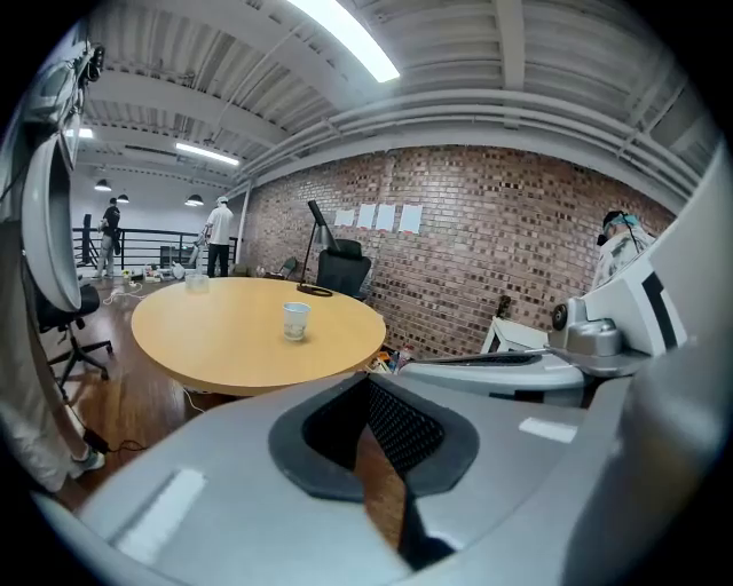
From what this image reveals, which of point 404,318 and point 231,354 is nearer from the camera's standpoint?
point 231,354

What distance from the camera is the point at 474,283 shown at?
1.435 m

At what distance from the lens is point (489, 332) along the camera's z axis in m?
1.340

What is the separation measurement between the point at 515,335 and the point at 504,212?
3.630 ft

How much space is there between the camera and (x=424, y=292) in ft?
5.507

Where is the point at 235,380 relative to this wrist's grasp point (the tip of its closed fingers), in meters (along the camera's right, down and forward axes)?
(-0.244, 0.107, 0.136)

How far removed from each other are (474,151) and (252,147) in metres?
3.923

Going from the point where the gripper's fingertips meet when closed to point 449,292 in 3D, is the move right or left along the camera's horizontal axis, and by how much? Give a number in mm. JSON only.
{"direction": "right", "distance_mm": 777}

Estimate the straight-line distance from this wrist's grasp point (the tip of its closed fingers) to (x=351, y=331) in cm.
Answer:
48.2

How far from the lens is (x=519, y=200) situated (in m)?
1.168

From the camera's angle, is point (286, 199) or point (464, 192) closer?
point (464, 192)

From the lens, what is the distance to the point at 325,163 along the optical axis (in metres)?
2.354

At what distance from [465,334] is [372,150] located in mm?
2456

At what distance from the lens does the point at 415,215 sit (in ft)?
5.528

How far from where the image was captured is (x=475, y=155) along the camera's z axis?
131.1 centimetres

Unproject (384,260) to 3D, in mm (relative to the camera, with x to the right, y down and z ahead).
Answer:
(191, -346, 1894)

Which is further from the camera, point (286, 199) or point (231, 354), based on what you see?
point (286, 199)

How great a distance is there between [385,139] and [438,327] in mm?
2381

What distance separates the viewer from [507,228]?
49.29 inches

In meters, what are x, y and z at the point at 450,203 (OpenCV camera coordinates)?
(0.821, -0.870, 1.497)

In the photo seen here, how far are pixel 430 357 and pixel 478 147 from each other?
2266 mm

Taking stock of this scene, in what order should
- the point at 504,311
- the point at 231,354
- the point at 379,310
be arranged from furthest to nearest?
1. the point at 379,310
2. the point at 504,311
3. the point at 231,354

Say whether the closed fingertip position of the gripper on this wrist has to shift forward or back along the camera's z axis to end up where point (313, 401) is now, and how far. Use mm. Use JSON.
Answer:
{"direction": "back", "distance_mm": 34}

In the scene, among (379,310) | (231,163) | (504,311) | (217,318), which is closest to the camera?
(217,318)

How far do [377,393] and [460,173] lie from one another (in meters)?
2.043

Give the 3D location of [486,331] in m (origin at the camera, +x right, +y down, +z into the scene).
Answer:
(1.098, 0.369, 1.394)

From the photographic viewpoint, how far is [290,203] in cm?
282.5
